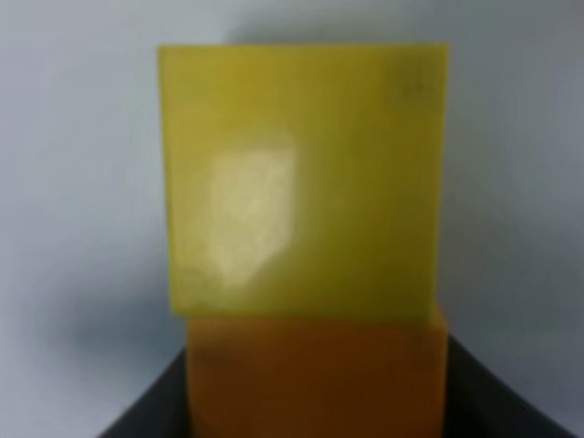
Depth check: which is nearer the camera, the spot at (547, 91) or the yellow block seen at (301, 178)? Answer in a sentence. Of the spot at (547, 91) and the yellow block seen at (301, 178), the camera is closer to the yellow block seen at (301, 178).
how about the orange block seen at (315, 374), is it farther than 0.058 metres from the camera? Yes
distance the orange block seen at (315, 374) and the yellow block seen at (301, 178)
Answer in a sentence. The 3D distance between the orange block seen at (315, 374) and the yellow block seen at (301, 178) comes to 0.036 metres.
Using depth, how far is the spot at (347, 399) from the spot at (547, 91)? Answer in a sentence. Taking depth into account, the spot at (347, 399) and the spot at (547, 91) are 0.074 metres apart.
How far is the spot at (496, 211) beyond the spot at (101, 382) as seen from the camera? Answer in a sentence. The distance from the camera to the spot at (496, 211) minus the distance to the spot at (101, 382) comes out to 0.028 metres.
